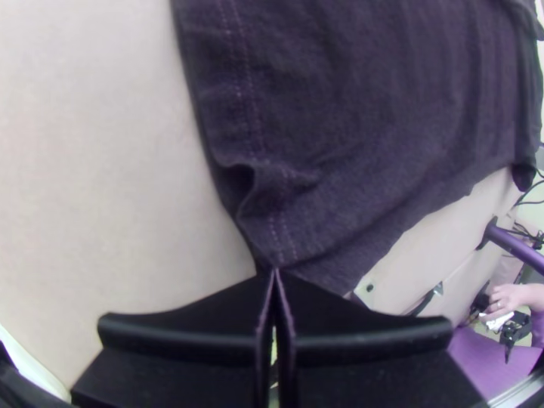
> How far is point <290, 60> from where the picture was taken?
0.116 m.
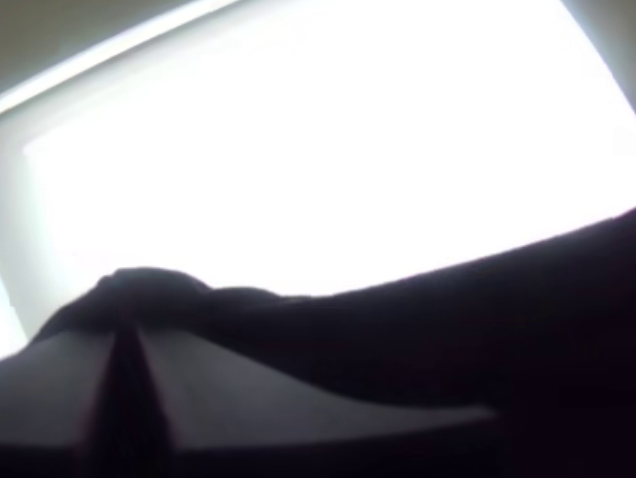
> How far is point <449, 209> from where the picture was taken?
0.999 m.
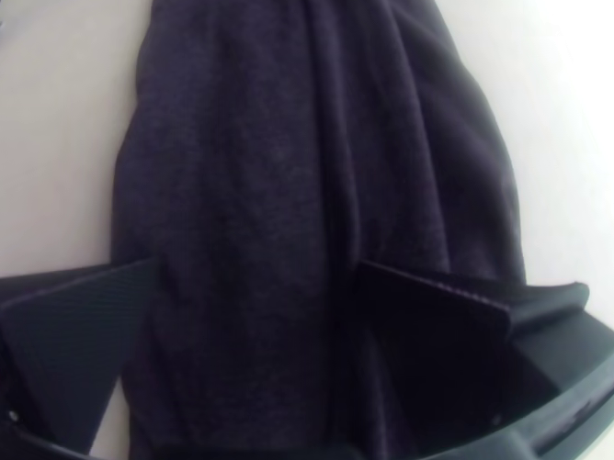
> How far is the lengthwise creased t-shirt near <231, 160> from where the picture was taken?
0.118 m.
